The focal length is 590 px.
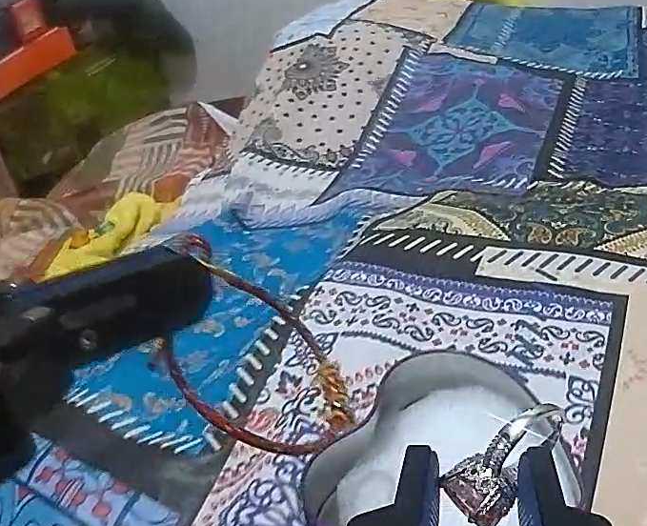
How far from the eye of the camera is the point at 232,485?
0.838ft

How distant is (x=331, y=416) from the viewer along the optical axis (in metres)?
0.260

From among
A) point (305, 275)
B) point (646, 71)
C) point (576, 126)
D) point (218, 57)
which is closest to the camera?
point (305, 275)

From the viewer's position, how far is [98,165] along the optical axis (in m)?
1.224

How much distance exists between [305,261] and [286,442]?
165mm

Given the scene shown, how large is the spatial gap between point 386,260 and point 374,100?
35.7 centimetres

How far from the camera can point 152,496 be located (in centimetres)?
25.9

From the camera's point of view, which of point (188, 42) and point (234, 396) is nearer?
point (234, 396)

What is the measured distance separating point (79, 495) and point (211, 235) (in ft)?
0.898

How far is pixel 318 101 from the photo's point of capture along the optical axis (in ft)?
2.146

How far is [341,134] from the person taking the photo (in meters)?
0.625

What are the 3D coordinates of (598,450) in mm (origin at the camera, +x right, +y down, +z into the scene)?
(111, 77, 214)

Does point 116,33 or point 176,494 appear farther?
point 116,33

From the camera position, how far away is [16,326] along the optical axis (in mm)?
110

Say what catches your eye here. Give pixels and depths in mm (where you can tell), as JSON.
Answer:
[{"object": "stone", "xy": [482, 496], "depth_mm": 114}, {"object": "bracelet", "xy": [238, 397]}]

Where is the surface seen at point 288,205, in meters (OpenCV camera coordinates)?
(-0.034, -0.054, 0.556)

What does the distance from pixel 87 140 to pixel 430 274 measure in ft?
4.188

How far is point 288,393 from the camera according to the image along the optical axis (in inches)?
11.42
